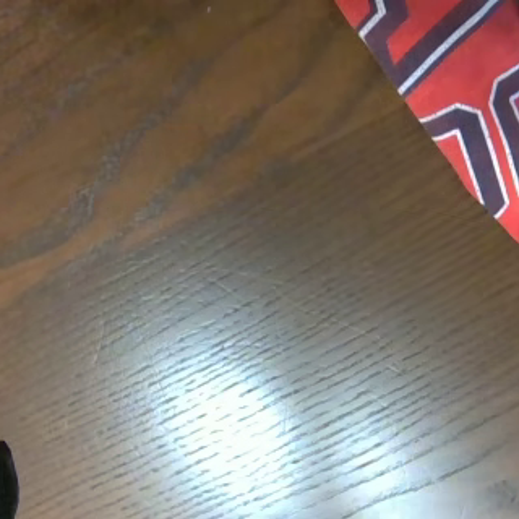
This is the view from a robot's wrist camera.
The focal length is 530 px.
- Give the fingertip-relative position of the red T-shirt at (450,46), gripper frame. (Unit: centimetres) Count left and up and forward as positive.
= -6.0, 7.3, 12.5
